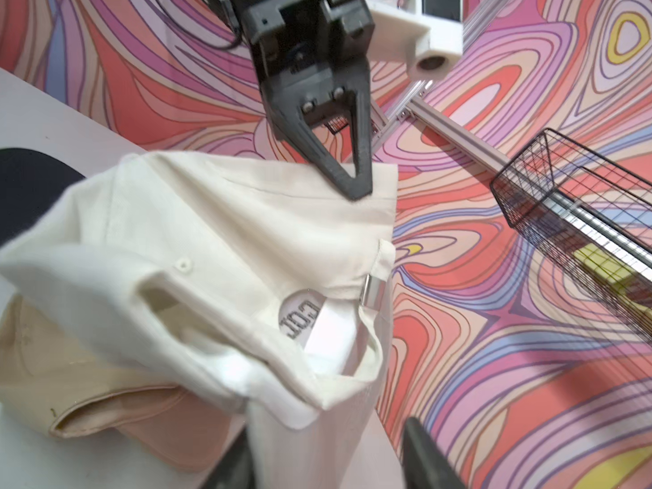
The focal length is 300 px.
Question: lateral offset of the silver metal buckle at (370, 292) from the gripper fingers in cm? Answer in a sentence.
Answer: To line the gripper up with the silver metal buckle at (370, 292), it needs to move 2 centimeters to the right.

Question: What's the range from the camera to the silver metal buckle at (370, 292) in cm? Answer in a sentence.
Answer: From the look of it, the silver metal buckle at (370, 292) is 20 centimeters from the camera.

